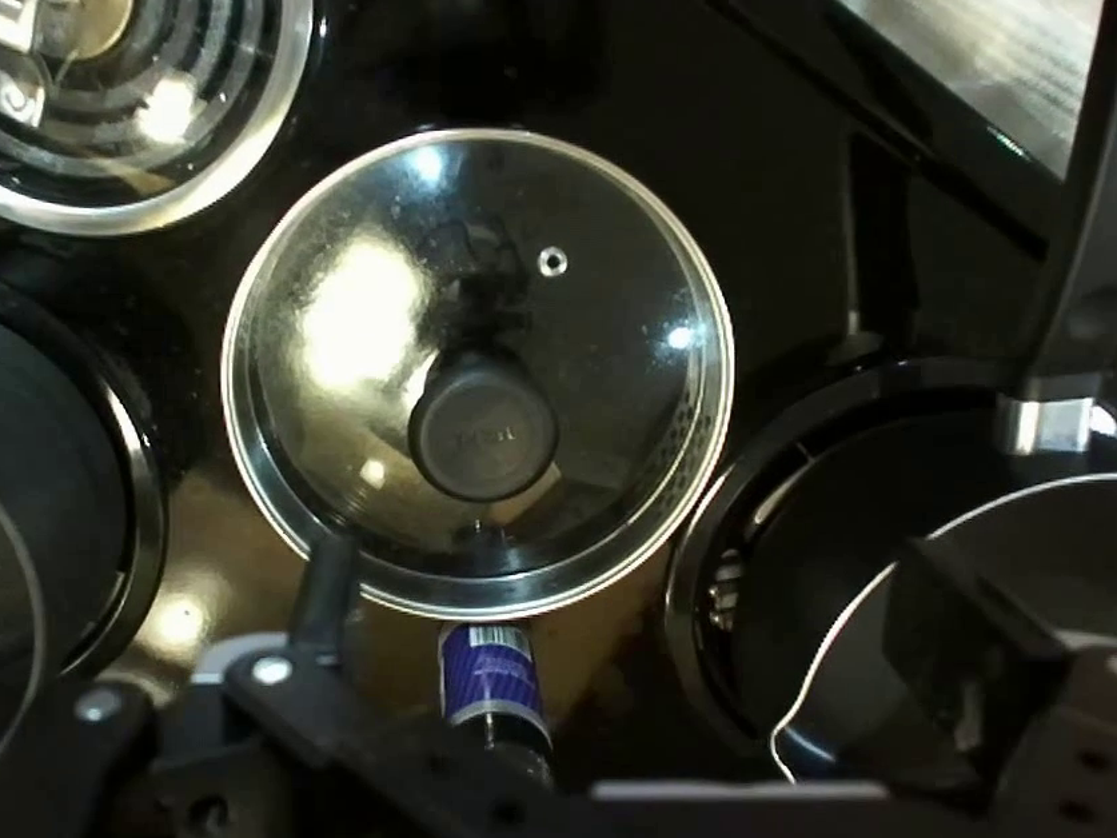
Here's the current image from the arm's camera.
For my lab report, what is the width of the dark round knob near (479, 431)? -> Around 2.0 inches
